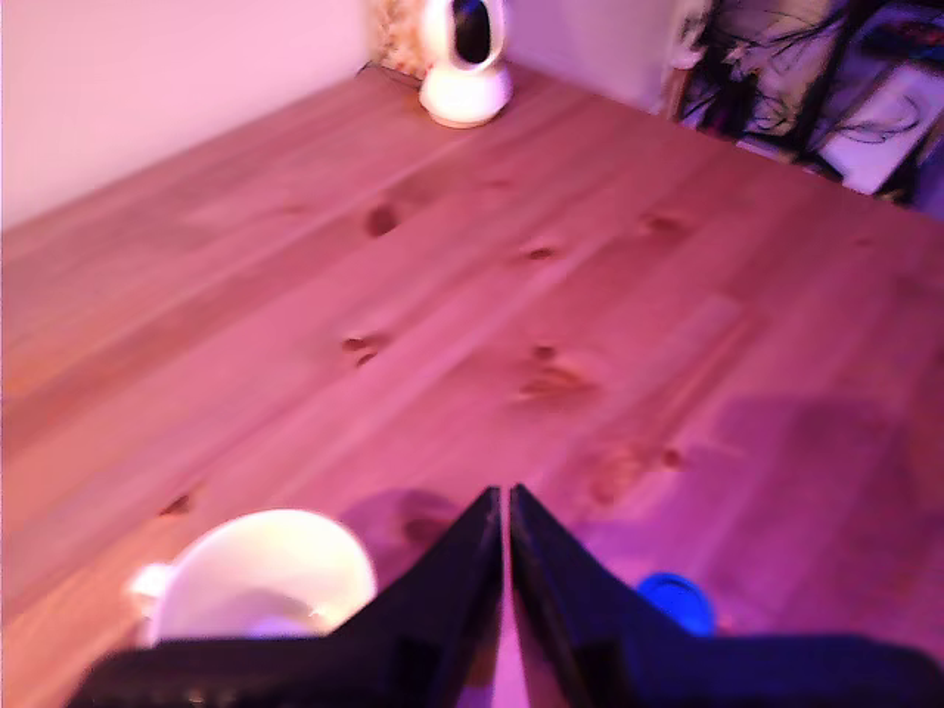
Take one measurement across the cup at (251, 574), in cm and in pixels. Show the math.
Real size ≈ 10.1 cm
Opposite edges: (131, 582), (372, 567)
Size in pixels = √((372 − 131)² + (582 − 567)²) = 241 px
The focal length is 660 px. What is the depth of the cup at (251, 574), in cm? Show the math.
Distance = focal length × real size ÷ size in pixels = 660 × 10.1 ÷ 241 = 27.7 cm
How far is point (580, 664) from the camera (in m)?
0.066
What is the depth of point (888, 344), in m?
0.454
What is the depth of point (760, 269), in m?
0.507
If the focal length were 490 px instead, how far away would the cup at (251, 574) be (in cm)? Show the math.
Distance = focal length × real size ÷ size in pixels = 490 × 10.1 ÷ 241 = 20.5 cm
